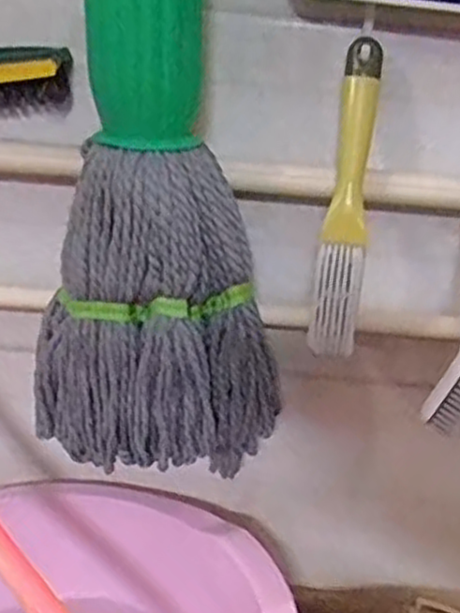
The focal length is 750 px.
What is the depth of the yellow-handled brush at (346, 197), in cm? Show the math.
Edges: (368, 35), (328, 356)
Real size parallel to the image plane ≈ 23.9 cm
Size in pixels = √((368 - 328)² + (356 - 35)²) = 323 px
Distance = focal length × real size / size in pixels = 750 × 23.9 / 323 = 55.5 cm
